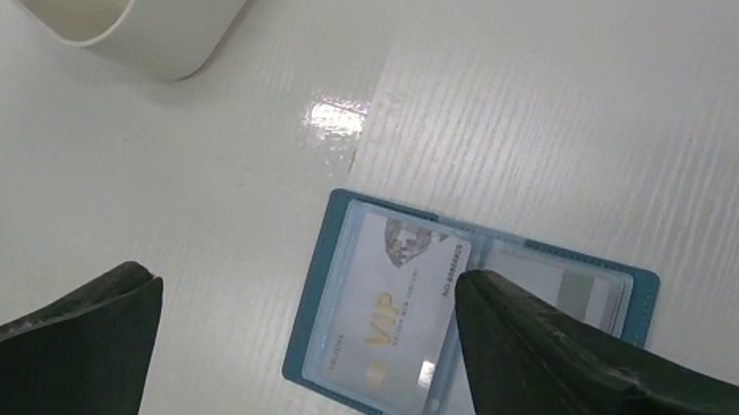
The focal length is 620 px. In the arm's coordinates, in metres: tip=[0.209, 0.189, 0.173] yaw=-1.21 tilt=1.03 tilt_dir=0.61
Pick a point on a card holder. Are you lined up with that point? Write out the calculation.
Card holder: pixel (386, 311)
Spot straight below the gripper: (433, 271)
Offset right in the picture ≈ -0.023 m
Offset up in the picture ≈ -0.018 m
Picture right, in the arm's axes = (cos(yaw), sin(yaw)) = (cos(-1.21), sin(-1.21)) = (0.353, -0.936)
Picture up, in the arm's axes = (-sin(yaw), cos(yaw)) = (0.936, 0.353)
Move = offset right × picture right + offset up × picture up = -0.023 × (0.353, -0.936) + (-0.018) × (0.936, 0.353) = (-0.025, 0.015) m
Target = tip + move = (0.209, 0.189) + (-0.025, 0.015) = (0.184, 0.204) m
Distance to move = √((-0.025)² + 0.015²) = 0.029 m
Lined up (within 0.02 m)? 0.029 ≥ 0.02, so no
